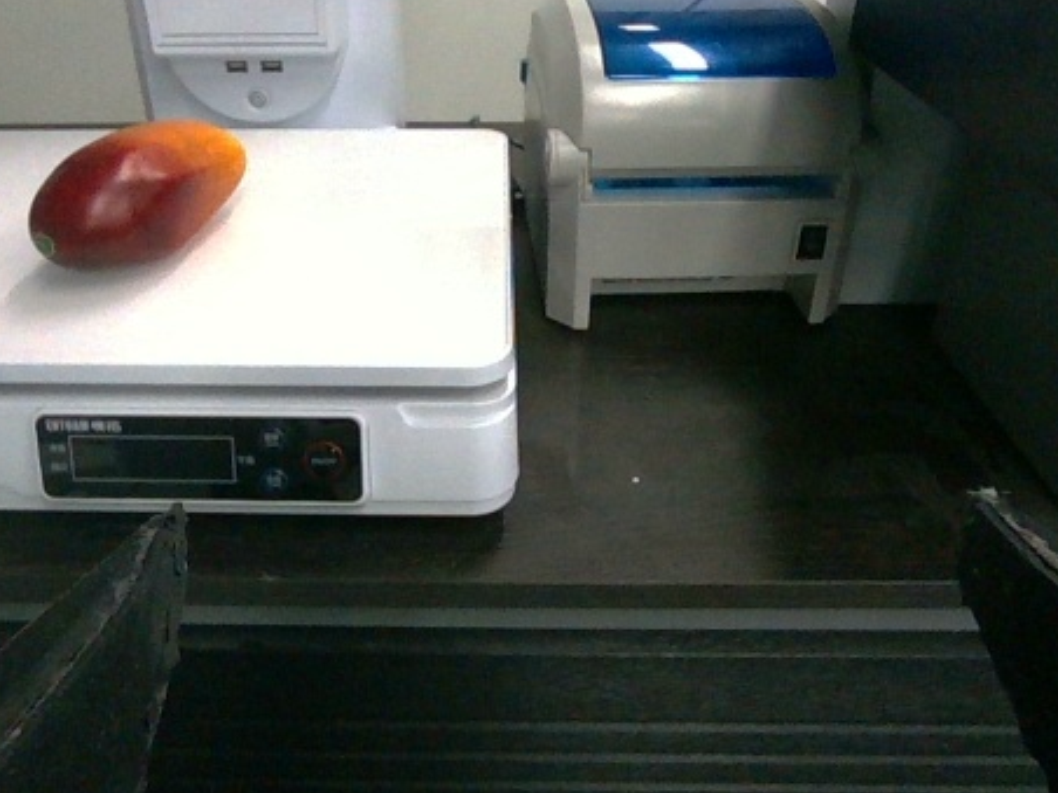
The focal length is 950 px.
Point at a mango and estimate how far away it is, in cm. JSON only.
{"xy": [136, 192], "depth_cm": 41.5}
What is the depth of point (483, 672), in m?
0.406
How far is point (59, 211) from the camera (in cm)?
40.4
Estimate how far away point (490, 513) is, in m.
0.399
